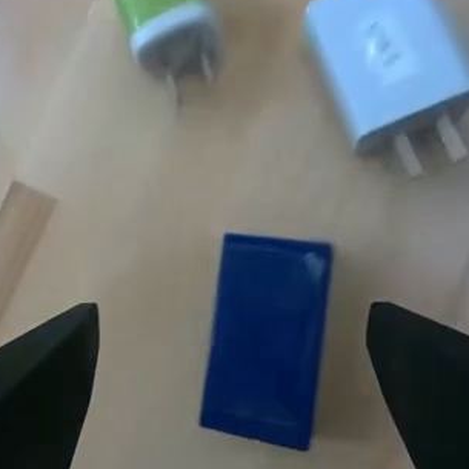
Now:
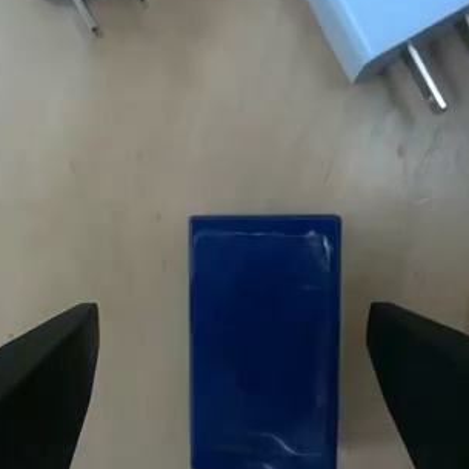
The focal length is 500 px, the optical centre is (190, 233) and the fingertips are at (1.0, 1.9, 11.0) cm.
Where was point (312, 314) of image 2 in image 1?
[304, 314]
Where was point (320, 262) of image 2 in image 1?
[313, 275]
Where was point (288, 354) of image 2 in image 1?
[282, 343]
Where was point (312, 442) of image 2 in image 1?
[293, 415]
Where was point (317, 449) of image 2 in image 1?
[296, 421]
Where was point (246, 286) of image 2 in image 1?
[257, 287]
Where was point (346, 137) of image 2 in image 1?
[351, 191]
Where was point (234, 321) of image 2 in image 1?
[245, 312]
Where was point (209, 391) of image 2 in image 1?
[221, 364]
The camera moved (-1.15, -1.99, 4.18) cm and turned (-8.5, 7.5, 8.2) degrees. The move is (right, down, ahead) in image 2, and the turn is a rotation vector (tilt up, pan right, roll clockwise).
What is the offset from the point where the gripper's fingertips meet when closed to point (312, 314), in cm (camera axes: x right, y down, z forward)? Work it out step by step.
Same point in image 1: (304, 314)
Lens distortion: small
Without the rotation = (304, 314) rotated by (8.5, -7.5, -8.2) degrees = (241, 226)
Disparity in y = 226 - 314 = -88 px
Pixels from centre = 226 - 233 = -7 px
Depth = (focal length × move down - pixels from centre × move ahead) / disparity = (500 × (-1.99) - (-7) × 4.18) / (-88) = (-995 - (-29.26)) / (-88) = -965.74 / (-88) = 11.0 cm
Right of the camera = (x - centre x) × depth / focal length = (312 - 190) × 11.0 / 500 = 2.7 cm
Down from the camera = (y - centre y) × depth / focal length = (314 - 233) × 11.0 / 500 = 1.8 cm
Offset = (right, down, depth) - fingertips = (2.7, 1.8, 11.0) - (1.0, 1.9, 11.0) = (1.7, -0.1, 0.0) cm
Between the fingers? yes
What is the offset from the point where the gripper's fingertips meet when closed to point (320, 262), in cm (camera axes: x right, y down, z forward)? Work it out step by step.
Same point in image 1: (313, 275)
Lens distortion: small
Without the rotation = (313, 275) rotated by (8.5, -7.5, -8.2) degrees = (245, 188)
Disparity in x = 245 - 320 = -75 px
Pixels from centre = 245 - 190 = 55 px
Depth = (focal length × move right - pixels from centre × move ahead) / disparity = (500 × (-1.15) - 55 × 4.18) / (-75) = (-575 - 229.9) / (-75) = -804.9 / (-75) = 10.7 cm
Right of the camera = (x - centre x) × depth / focal length = (320 - 190) × 10.7 / 500 = 2.8 cm
Down from the camera = (y - centre y) × depth / focal length = (262 - 233) × 10.7 / 500 = 0.6 cm
Offset = (right, down, depth) - fingertips = (2.8, 0.6, 10.7) - (1.0, 1.9, 11.0) = (1.8, -1.3, -0.3) cm
Between the fingers? maybe
